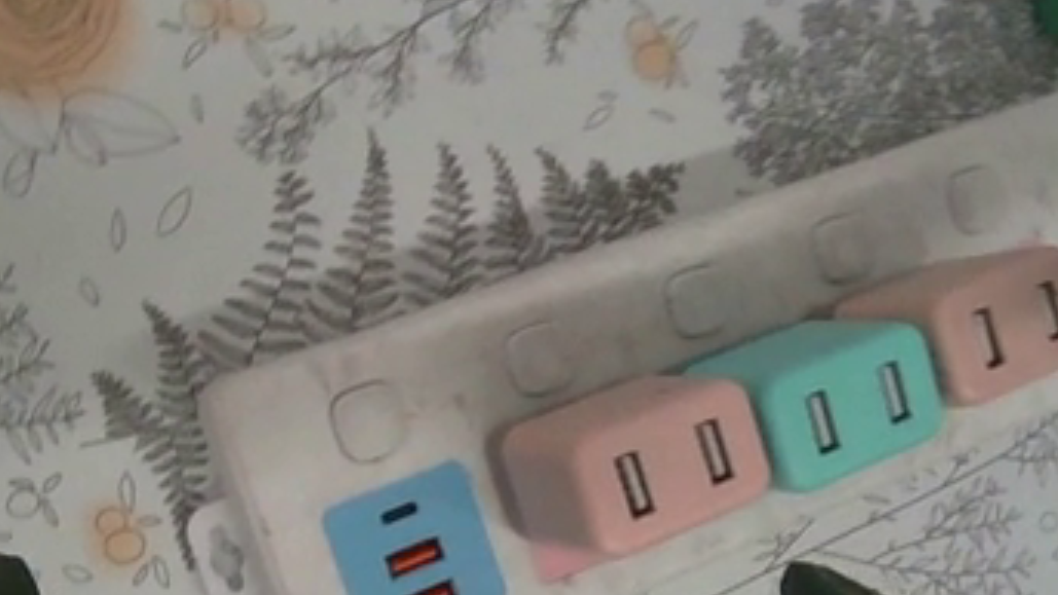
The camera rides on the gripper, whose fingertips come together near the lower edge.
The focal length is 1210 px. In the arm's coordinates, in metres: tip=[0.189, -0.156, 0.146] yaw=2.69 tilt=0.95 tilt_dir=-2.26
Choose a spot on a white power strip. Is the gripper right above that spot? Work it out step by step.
White power strip: pixel (365, 411)
Going straight down, the gripper lands at: (250, 541)
Offset right in the picture ≈ 0.024 m
Offset up in the picture ≈ 0.027 m
Picture right, in the arm's axes = (cos(yaw), sin(yaw)) = (cos(2.69), sin(2.69)) = (-0.900, 0.436)
Picture up, in the arm's axes = (-sin(yaw), cos(yaw)) = (-0.436, -0.900)
Move = offset right × picture right + offset up × picture up = 0.024 × (-0.900, 0.436) + 0.027 × (-0.436, -0.900) = (-0.033, -0.014) m
Goal = tip + move = (0.189, -0.156) + (-0.033, -0.014) = (0.156, -0.170) m
Distance to move = √((-0.033)² + (-0.014)²) = 0.036 m
Lined up (within 0.02 m)? 0.036 ≥ 0.02, so no
